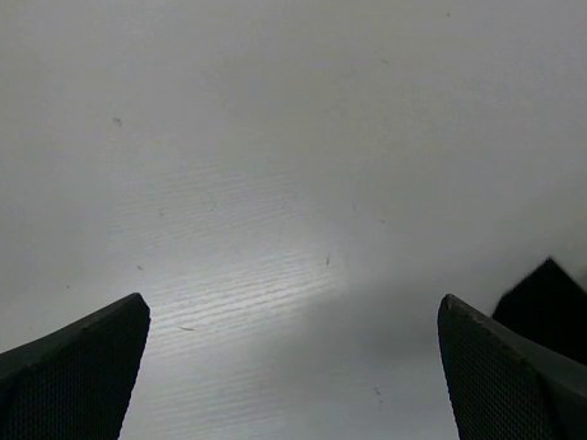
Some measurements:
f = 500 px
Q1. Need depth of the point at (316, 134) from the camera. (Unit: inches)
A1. 15.3 inches.

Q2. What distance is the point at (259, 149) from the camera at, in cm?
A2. 38.7 centimeters.

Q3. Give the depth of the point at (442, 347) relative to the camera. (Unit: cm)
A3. 14.3 centimeters.

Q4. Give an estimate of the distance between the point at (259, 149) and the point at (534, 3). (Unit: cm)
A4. 25.0 centimeters.

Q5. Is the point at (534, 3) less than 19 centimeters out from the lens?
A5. No.

